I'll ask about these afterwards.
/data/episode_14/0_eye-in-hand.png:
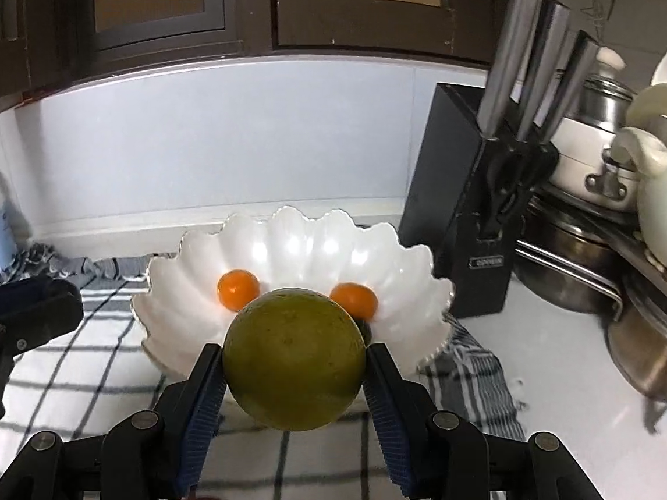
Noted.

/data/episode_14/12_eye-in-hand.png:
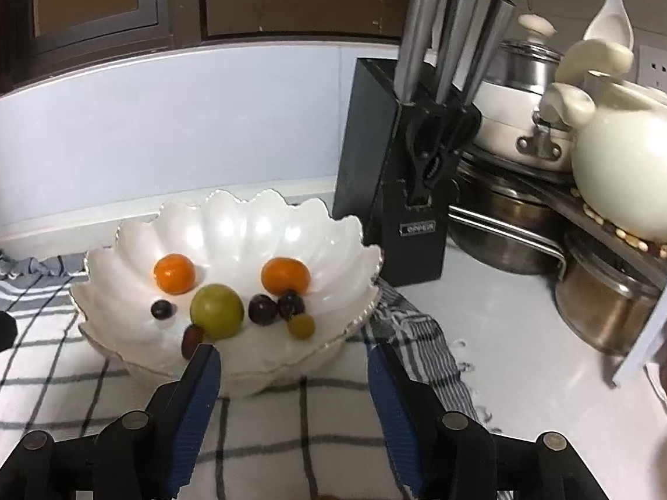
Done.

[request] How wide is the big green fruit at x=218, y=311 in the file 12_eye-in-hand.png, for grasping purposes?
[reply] 47 mm
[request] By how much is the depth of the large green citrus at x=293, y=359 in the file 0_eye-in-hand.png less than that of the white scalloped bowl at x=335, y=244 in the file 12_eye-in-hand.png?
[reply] 279 mm
